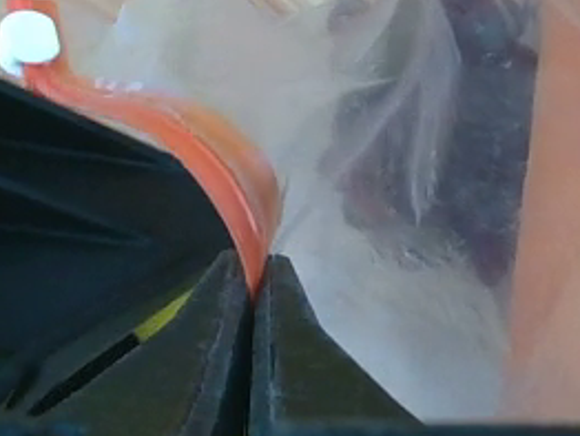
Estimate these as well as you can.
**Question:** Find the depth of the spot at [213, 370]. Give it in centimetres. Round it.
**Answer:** Around 9cm

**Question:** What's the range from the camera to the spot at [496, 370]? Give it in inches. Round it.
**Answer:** Around 13in

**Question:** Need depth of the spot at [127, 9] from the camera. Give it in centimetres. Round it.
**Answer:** Around 41cm

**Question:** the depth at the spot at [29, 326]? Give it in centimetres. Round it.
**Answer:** Around 15cm

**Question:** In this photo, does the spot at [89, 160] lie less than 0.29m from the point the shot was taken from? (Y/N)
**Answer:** Y

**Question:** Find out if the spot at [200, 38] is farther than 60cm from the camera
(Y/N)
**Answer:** N

